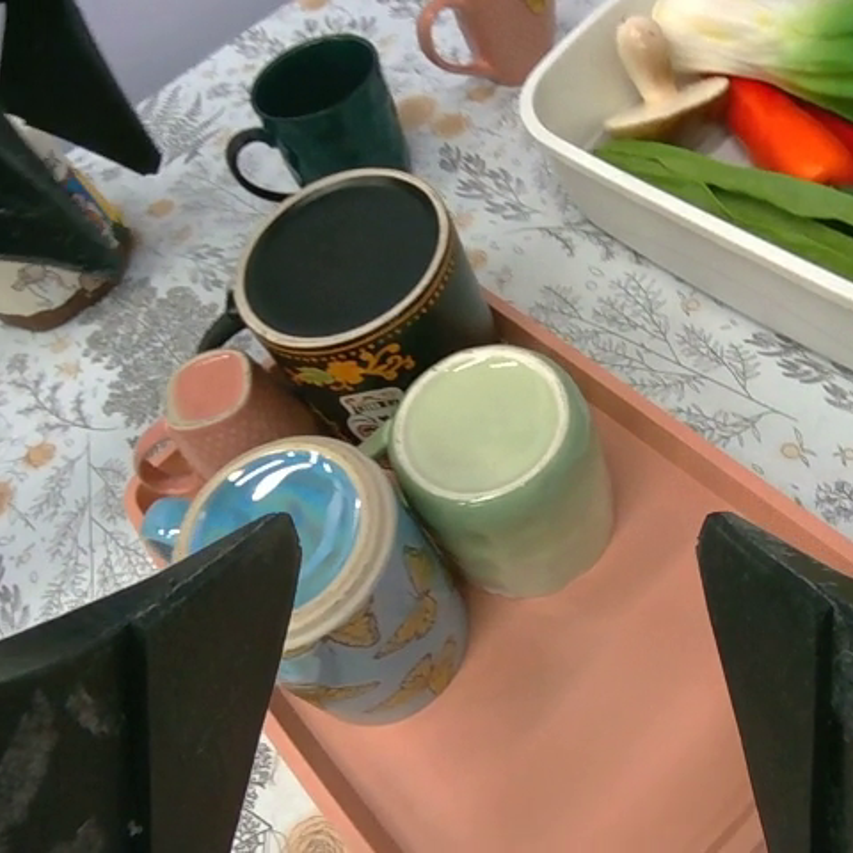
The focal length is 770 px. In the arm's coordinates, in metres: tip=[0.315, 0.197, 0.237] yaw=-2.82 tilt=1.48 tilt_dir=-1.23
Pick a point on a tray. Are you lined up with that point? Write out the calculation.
Tray: at (569, 754)
Where the gripper would land if lowered vertically: (600, 759)
Error right in the picture: about -0.013 m
Error up in the picture: about 0.002 m
Picture right, in the arm's axes = (cos(yaw), sin(yaw)) = (cos(-2.82), sin(-2.82)) = (-0.949, -0.316)
Picture up, in the arm's axes = (-sin(yaw), cos(yaw)) = (0.316, -0.949)
Move = error right * picture right + error up * picture up = -0.013 * (-0.949, -0.316) + 0.002 * (0.316, -0.949) = (0.013, 0.002) m
New position = tip + move = (0.315, 0.197) + (0.013, 0.002) = (0.328, 0.199) m
Length of the move = sqrt(0.013^2 + 0.002^2) = 0.013 m
Lined up (within 0.02 m)? 0.013 < 0.02, so yes
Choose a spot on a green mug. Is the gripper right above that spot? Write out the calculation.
Green mug: at (486, 439)
Where the gripper would land if lowered vertically: (600, 759)
Error right in the picture: about -0.029 m
Error up in the picture: about 0.100 m
Picture right, in the arm's axes = (cos(yaw), sin(yaw)) = (cos(-2.82), sin(-2.82)) = (-0.949, -0.316)
Picture up, in the arm's axes = (-sin(yaw), cos(yaw)) = (0.316, -0.949)
Move = error right * picture right + error up * picture up = -0.029 * (-0.949, -0.316) + 0.100 * (0.316, -0.949) = (0.059, -0.086) m
New position = tip + move = (0.315, 0.197) + (0.059, -0.086) = (0.374, 0.111) m
Length of the move = sqrt(0.059^2 + (-0.086)^2) = 0.104 m
Lined up (within 0.02 m)? 0.104 >= 0.02, so no
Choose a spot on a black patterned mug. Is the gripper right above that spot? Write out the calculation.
Black patterned mug: at (354, 294)
Where the gripper would land if lowered vertically: (600, 759)
Error right in the picture: about -0.080 m
Error up in the picture: about 0.164 m
Picture right, in the arm's axes = (cos(yaw), sin(yaw)) = (cos(-2.82), sin(-2.82)) = (-0.949, -0.316)
Picture up, in the arm's axes = (-sin(yaw), cos(yaw)) = (0.316, -0.949)
Move = error right * picture right + error up * picture up = -0.080 * (-0.949, -0.316) + 0.164 * (0.316, -0.949) = (0.128, -0.130) m
New position = tip + move = (0.315, 0.197) + (0.128, -0.130) = (0.443, 0.067) m
Length of the move = sqrt(0.128^2 + (-0.130)^2) = 0.182 m
Lined up (within 0.02 m)? 0.182 >= 0.02, so no
